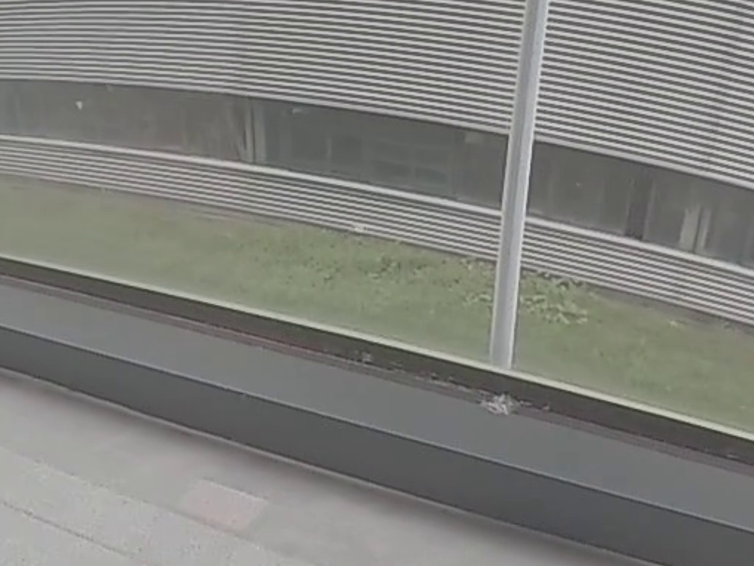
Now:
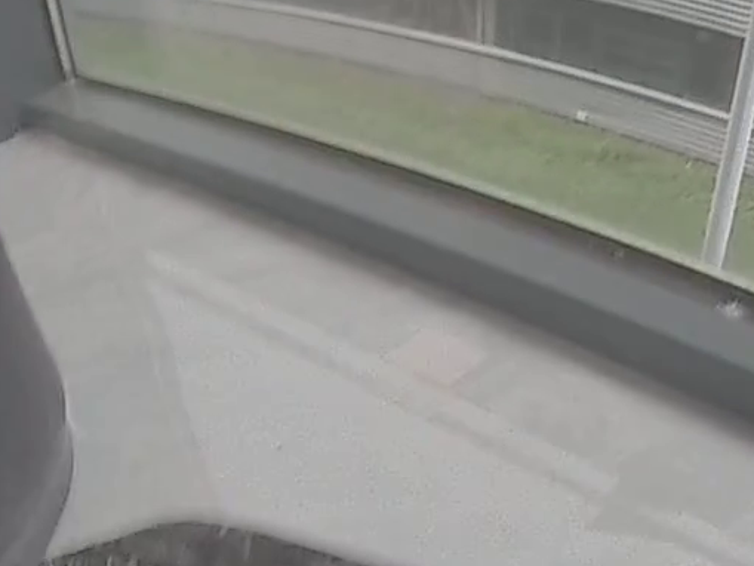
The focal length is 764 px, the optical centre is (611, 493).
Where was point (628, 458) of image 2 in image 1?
out of view
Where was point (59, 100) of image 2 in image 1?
out of view
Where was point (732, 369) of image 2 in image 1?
[515, 473]
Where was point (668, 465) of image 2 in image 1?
out of view
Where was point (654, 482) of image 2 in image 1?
out of view
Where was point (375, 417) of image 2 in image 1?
out of view
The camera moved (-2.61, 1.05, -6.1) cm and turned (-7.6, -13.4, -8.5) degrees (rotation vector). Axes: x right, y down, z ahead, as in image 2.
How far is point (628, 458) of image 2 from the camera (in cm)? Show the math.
Match in image 1: out of view, so can't triangulate
Depth by eye ≈ 49.6 cm
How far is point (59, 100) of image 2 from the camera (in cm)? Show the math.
Match in image 1: out of view, so can't triangulate
Depth by eye ≈ 76.9 cm
